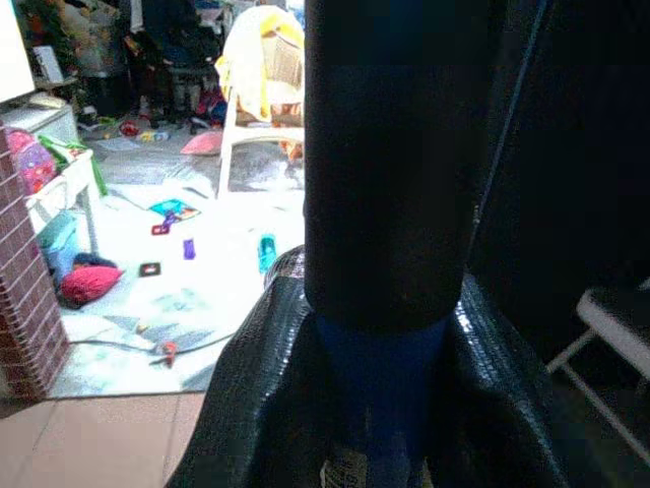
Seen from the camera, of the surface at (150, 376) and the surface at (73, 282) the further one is the surface at (73, 282).
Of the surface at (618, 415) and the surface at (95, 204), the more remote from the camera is the surface at (95, 204).
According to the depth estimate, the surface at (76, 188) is 127.0 cm from the camera.
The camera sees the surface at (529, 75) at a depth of 78.7 cm.
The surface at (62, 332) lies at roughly 109.3 cm from the camera.
